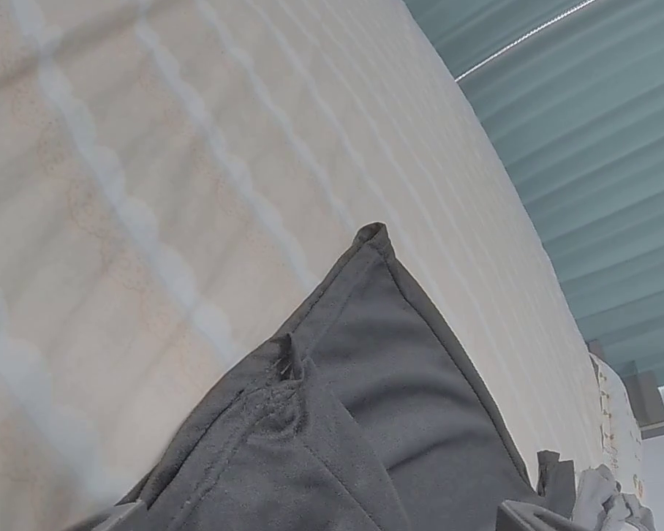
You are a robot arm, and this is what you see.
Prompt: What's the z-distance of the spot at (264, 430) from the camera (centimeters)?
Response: Approx. 16 centimeters

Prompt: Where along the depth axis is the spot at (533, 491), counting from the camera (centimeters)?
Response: Approx. 37 centimeters

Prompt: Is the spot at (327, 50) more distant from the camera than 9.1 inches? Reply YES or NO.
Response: YES

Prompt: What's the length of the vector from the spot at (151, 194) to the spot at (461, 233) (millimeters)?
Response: Approx. 416 millimeters

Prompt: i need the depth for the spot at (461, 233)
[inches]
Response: Approx. 20 inches

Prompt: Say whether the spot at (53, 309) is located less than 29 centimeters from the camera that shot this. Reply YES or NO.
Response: YES

